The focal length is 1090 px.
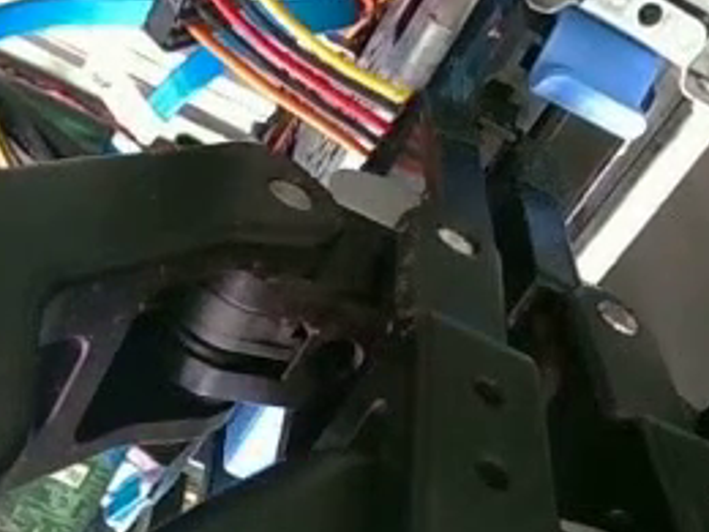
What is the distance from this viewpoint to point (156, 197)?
0.327ft

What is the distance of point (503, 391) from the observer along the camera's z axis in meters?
0.091

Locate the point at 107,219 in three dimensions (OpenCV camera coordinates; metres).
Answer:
(-0.021, -0.004, 0.094)

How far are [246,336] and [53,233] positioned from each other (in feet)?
0.086

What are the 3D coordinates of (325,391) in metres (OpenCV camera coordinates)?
(-0.003, 0.013, 0.112)

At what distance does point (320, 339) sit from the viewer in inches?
4.38

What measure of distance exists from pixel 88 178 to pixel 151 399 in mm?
23

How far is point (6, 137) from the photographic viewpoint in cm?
26.2

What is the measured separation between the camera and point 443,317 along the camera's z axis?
0.319 feet

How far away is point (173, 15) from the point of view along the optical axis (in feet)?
0.497

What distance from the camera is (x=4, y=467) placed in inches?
2.73

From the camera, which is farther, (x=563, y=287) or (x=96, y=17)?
(x=96, y=17)

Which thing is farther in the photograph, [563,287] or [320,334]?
[563,287]

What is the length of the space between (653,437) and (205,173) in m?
0.049

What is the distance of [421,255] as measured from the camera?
112mm

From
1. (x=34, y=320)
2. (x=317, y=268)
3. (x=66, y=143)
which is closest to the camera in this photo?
(x=34, y=320)

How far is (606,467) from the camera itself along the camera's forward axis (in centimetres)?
10.5

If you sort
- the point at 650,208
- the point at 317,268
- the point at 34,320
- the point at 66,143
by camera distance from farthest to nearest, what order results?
the point at 66,143 > the point at 650,208 > the point at 317,268 > the point at 34,320

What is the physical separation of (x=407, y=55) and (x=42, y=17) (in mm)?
66

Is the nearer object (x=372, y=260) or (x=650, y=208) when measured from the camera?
(x=372, y=260)

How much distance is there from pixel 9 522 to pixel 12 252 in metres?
0.351

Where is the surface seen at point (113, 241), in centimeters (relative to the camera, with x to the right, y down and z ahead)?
(-2.0, -0.2, 9.1)
